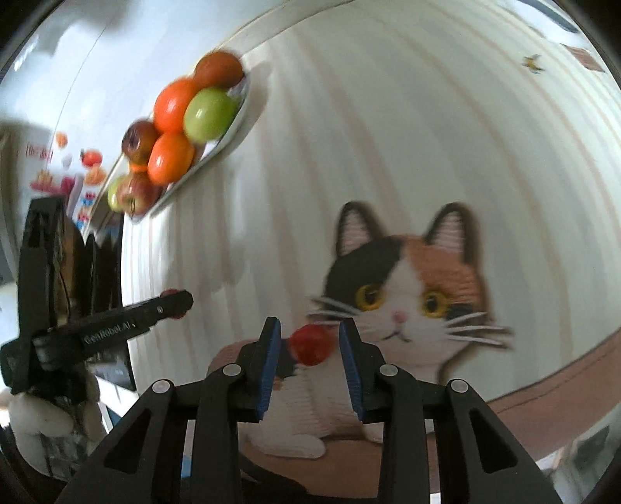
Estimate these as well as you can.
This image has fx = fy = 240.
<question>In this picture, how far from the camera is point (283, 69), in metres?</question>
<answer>around 0.209 m</answer>
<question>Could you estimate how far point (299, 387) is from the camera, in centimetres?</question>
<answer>around 16.0 cm</answer>
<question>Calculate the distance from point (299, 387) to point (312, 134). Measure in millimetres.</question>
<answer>around 199 mm</answer>
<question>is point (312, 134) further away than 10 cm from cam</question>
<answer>yes</answer>
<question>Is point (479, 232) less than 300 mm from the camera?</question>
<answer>yes</answer>
